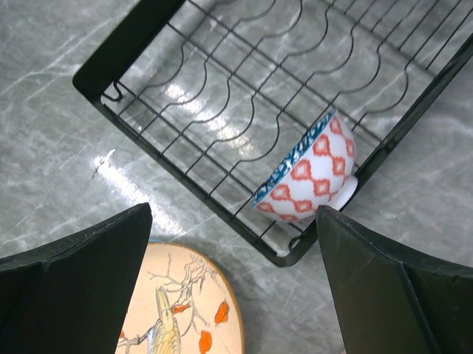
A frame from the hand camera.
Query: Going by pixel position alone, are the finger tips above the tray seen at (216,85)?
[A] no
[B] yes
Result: [A] no
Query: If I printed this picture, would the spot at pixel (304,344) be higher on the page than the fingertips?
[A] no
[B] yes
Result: [A] no
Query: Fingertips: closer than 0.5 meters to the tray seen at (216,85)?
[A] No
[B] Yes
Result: [B] Yes
